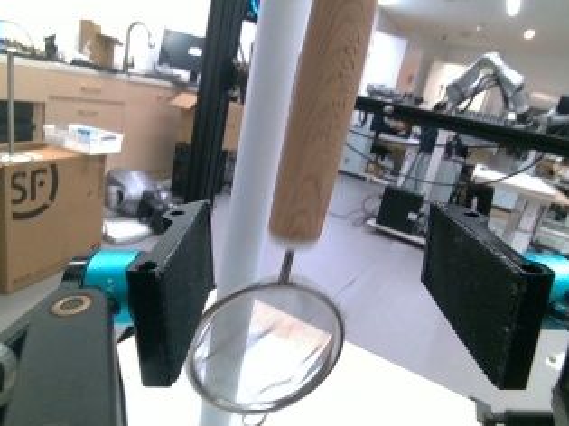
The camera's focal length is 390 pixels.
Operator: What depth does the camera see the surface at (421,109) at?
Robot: 0.97 m.
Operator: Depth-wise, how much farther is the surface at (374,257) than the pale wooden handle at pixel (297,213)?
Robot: 2.60 m.
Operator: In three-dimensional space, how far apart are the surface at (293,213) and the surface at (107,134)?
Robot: 1.91 m.
